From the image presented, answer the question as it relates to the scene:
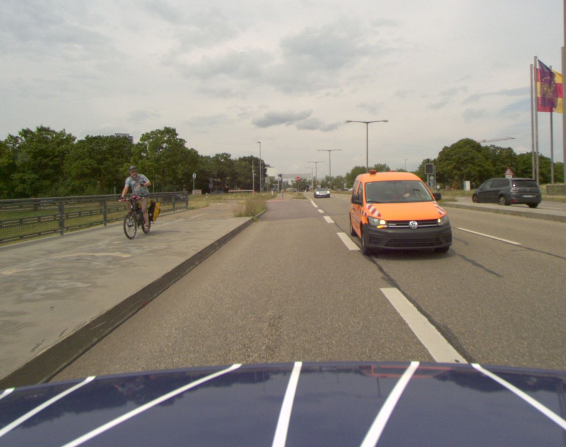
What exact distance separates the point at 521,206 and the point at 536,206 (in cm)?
94

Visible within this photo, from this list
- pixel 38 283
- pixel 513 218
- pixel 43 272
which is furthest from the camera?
pixel 513 218

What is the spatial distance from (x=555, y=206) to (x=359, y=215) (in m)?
12.9

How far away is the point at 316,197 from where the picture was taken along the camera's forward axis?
4514cm

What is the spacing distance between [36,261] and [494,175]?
3196 inches

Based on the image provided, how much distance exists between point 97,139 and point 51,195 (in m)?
35.1

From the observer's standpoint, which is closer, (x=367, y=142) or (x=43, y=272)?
(x=43, y=272)

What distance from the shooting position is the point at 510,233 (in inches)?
428

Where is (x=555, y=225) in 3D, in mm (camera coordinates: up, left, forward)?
(-76, -9103, 11129)

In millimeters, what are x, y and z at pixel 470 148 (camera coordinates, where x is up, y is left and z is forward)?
(16593, -42013, 73697)

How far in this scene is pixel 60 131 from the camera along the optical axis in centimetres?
5732

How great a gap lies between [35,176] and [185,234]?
51093mm

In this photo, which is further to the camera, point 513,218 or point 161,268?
point 513,218

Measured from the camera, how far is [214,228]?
12.5m

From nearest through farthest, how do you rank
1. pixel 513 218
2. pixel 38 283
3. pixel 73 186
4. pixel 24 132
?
pixel 38 283, pixel 513 218, pixel 24 132, pixel 73 186

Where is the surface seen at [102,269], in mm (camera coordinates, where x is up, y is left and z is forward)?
(-834, 3330, 6718)

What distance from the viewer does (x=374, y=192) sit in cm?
933

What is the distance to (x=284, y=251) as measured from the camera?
29.2 ft

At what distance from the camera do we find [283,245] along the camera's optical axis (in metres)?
9.72

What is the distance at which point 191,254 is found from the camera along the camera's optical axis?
790cm

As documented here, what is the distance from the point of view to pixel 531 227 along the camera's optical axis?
12.0m

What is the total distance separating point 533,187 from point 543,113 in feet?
149

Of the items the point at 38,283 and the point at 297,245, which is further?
the point at 297,245
